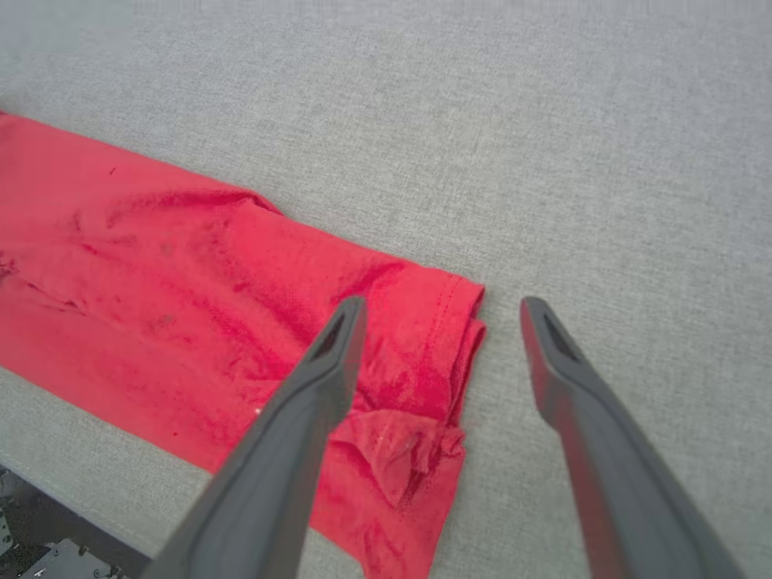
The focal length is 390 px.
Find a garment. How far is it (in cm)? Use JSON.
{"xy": [145, 292], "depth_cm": 20.8}
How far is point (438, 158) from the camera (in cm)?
22.9
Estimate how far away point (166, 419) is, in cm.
19.8
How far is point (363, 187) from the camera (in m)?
0.227
